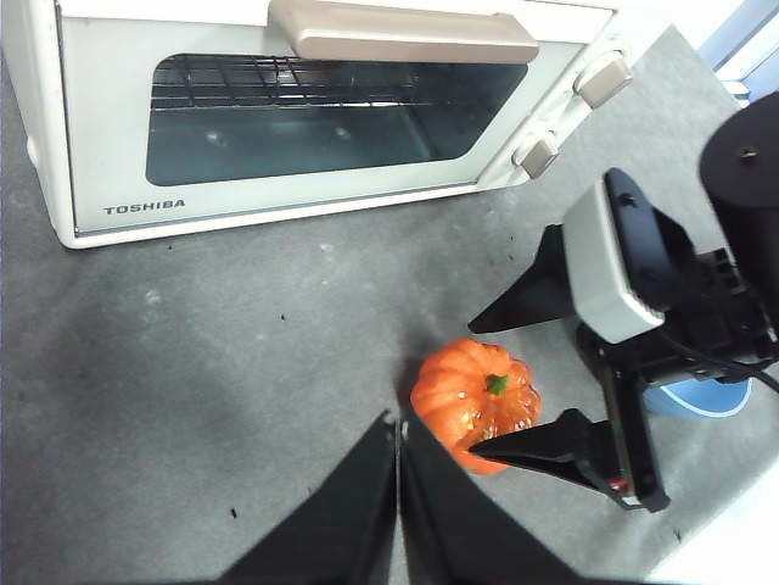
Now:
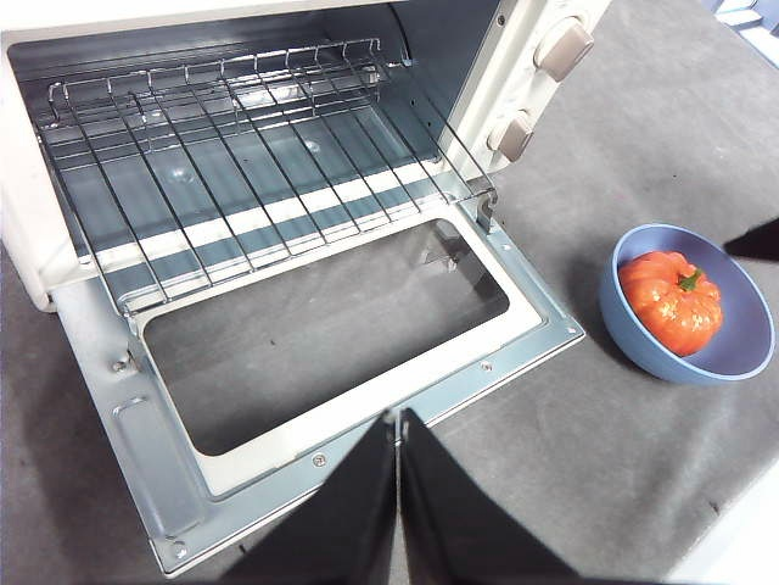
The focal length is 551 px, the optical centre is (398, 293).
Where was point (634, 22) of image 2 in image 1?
[648, 72]
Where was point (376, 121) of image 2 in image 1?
[407, 121]
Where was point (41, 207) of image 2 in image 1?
[96, 140]
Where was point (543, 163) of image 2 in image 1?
[553, 188]
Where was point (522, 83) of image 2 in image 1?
[558, 105]
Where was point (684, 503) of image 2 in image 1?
[651, 528]
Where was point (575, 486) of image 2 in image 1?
[553, 497]
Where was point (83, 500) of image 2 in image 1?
[79, 442]
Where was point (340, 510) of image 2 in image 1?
on the gripper
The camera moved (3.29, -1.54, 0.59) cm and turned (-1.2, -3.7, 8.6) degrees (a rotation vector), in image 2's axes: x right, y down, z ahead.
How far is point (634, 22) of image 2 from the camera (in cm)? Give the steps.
Match in image 1: (648, 72)
Lens distortion: small
Without the rotation = (648, 72) rotated by (1.2, 3.7, -8.6) degrees = (656, 12)
Parallax in x = 656 - 634 = 22 px
Pixels from centre = 656 - 398 = 258 px
Depth = (focal length · move right - pixels from centre · move ahead) / parallax = (551 · 3.29 - 258 · 0.59) / 22 = (1812.79 - 152.22) / 22 = 1660.57 / 22 = 75.5 cm
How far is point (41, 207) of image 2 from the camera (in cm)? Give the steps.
Match in image 1: (96, 140)
Lens distortion: small
Without the rotation = (96, 140) rotated by (1.2, 3.7, -8.6) degrees = (120, 176)
Parallax in x = 120 - 41 = 79 px
Pixels from centre = 120 - 398 = -278 px
Depth = (focal length · move right - pixels from centre · move ahead) / parallax = (551 · 3.29 - (-278) · 0.59) / 79 = (1812.79 - (-164.02)) / 79 = 1976.81 / 79 = 25.0 cm
